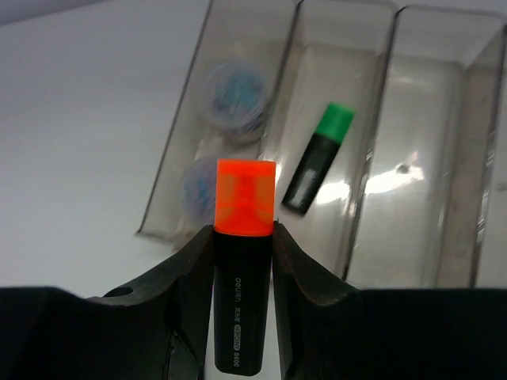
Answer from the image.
The real-world width of the green-capped marker at x=326, y=140 is close to 2.5 cm.
Edge to edge, the orange-capped marker at x=245, y=182 spans 2.5 cm.
Looking at the green-capped marker at x=326, y=140 and the orange-capped marker at x=245, y=182, what sits nearer the lens is the orange-capped marker.
At full length, the green-capped marker at x=326, y=140 measures close to 10.3 cm.
In the real scene, the green-capped marker at x=326, y=140 and the orange-capped marker at x=245, y=182 are separated by 15.9 cm, point to point.
